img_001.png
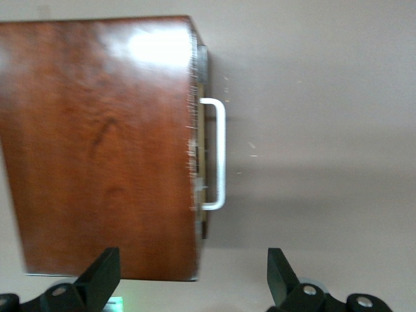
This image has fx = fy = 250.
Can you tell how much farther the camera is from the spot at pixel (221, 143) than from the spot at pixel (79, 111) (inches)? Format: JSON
{"answer_in": 1.9}
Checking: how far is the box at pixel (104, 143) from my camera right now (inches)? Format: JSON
{"answer_in": 12.5}
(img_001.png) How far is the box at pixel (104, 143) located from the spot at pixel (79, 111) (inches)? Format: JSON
{"answer_in": 1.9}
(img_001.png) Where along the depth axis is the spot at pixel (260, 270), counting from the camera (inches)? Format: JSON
{"answer_in": 22.7}
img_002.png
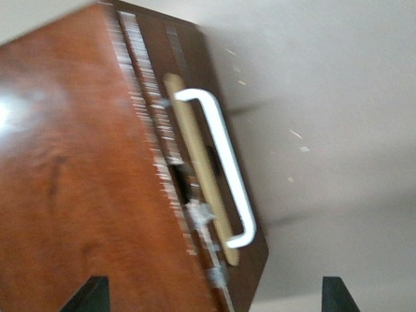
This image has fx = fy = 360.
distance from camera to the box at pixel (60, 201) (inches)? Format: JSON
{"answer_in": 14.3}
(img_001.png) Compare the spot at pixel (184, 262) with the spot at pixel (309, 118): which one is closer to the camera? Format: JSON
{"answer": "spot at pixel (184, 262)"}
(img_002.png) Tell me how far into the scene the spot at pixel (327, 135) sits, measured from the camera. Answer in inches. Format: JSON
{"answer_in": 18.4}
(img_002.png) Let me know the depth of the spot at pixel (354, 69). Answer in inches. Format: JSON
{"answer_in": 17.2}
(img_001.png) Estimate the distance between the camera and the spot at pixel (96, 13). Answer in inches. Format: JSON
{"answer_in": 19.1}
